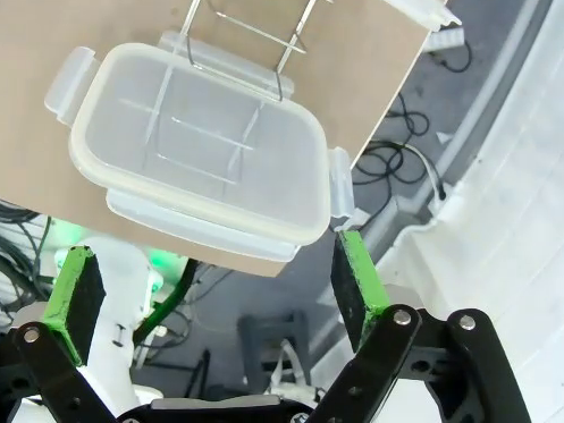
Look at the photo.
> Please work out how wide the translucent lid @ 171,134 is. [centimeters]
18.2
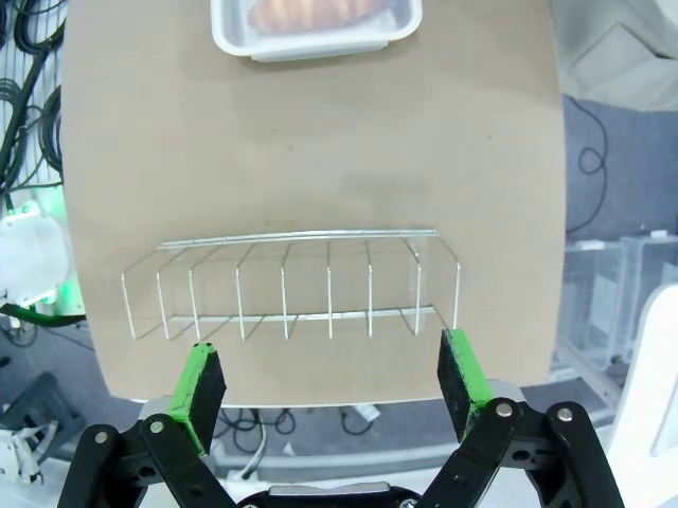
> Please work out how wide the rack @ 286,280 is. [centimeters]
11.3
